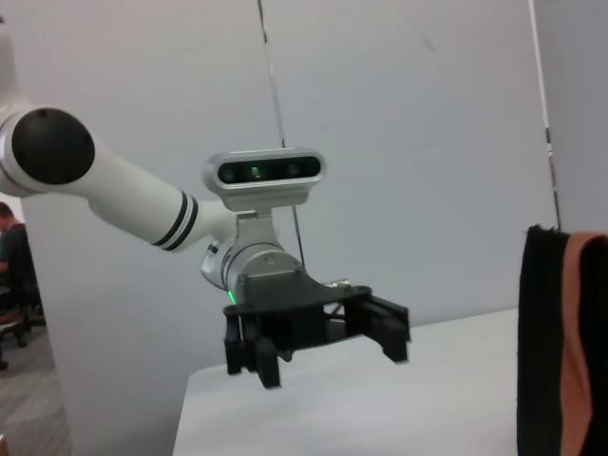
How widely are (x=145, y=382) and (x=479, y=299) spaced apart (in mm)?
535

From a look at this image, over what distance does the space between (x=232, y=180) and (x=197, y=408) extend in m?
0.339

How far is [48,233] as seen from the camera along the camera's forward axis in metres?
0.842

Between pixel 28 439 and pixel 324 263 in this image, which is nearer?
pixel 324 263

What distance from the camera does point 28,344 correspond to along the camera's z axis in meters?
4.203

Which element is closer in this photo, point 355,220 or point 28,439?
point 355,220

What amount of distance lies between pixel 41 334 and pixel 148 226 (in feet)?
14.682

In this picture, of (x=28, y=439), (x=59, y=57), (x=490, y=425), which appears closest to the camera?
(x=490, y=425)

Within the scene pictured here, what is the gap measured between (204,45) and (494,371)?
593mm

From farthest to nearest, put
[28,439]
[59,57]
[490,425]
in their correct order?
[28,439] > [59,57] > [490,425]

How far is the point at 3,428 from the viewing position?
2603 millimetres

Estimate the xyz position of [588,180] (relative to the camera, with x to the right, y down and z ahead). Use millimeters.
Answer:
(403, -70, 842)

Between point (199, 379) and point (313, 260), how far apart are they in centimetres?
24.3

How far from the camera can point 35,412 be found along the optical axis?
2.752 meters

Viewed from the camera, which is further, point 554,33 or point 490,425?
point 554,33

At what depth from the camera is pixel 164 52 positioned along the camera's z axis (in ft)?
2.746

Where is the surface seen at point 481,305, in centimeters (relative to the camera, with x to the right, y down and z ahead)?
(27.3, 12.2, 92.6)

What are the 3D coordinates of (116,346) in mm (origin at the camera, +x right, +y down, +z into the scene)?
(-291, 176, 868)

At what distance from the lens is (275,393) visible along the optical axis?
2.278ft

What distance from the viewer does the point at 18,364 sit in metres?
3.697

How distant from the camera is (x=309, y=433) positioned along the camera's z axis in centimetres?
57.3

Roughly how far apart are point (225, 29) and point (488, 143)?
438 millimetres

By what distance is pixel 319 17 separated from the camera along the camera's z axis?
0.860 meters
